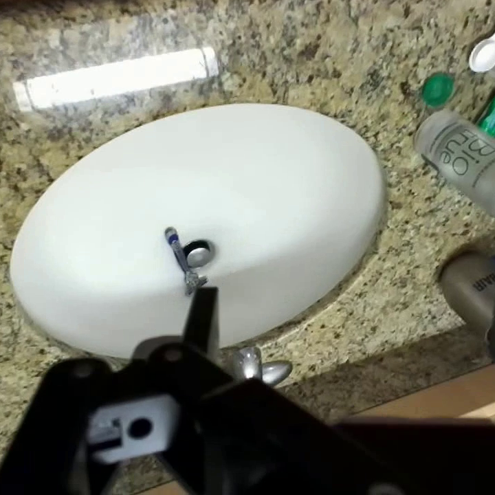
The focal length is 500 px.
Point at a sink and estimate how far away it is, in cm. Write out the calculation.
Pixel: (239, 178)
Opposite edges: (10, 259), (386, 200)
Size in pixels = sqrt((386 - 10)**2 + (259 - 200)**2) = 381 px
Physical size ~ 40.8 cm
Distance from the camera = focal length * physical size / size in pixels = 500 * 40.8 / 381 = 53.5 cm
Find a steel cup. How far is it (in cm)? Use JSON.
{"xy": [479, 289], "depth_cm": 65.7}
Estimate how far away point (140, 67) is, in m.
0.407
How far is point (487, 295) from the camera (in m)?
0.647
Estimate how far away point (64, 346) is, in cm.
56.5
